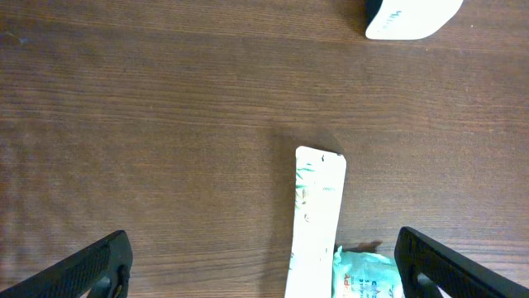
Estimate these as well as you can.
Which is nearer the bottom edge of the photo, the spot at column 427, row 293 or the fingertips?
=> The spot at column 427, row 293
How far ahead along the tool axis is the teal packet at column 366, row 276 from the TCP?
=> Roughly 11.9 centimeters
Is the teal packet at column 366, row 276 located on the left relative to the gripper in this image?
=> No
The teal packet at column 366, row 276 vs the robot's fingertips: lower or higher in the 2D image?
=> Lower
